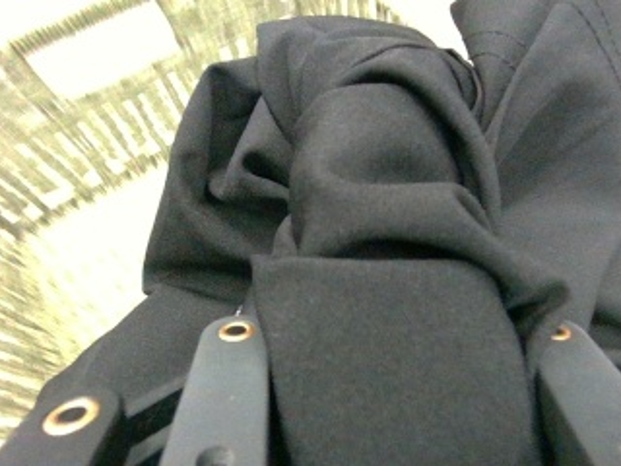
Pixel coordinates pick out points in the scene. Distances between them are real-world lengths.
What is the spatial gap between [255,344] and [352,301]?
19 millimetres

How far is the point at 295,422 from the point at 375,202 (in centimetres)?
3.9

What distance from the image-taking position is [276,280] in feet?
0.256

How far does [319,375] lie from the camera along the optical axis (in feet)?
0.213

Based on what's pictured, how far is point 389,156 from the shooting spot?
8.6cm

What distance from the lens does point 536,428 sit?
6.0cm

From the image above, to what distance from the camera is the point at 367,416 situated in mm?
61

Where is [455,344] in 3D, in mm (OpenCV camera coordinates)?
(23, 18, 65)

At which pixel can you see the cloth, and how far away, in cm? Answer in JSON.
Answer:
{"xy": [389, 292], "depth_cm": 7.1}

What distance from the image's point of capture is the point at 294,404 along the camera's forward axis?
63 mm

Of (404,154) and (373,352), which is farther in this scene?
(404,154)

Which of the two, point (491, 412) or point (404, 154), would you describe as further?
point (404, 154)

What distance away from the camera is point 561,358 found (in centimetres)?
6.7

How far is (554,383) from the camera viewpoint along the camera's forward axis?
6.1cm

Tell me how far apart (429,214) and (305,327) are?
29 millimetres

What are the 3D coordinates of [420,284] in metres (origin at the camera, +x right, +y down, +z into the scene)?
(0.019, 0.009, 0.071)
